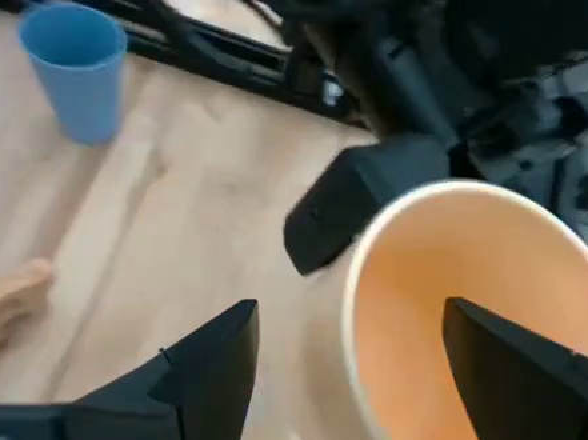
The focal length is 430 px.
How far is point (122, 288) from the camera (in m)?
0.37
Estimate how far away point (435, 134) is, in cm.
16.2
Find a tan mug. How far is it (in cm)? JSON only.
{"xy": [462, 240], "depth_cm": 13.8}
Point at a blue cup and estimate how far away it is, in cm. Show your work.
Pixel: (74, 40)
Opposite edges: (44, 87), (126, 48)
Apparent size = sqrt((126 - 44)^2 + (87 - 48)^2) = 91 px
True size: about 7.6 cm
Distance = focal length * true size / apparent size = 430 * 7.6 / 91 = 35.9 cm
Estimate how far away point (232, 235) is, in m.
0.43
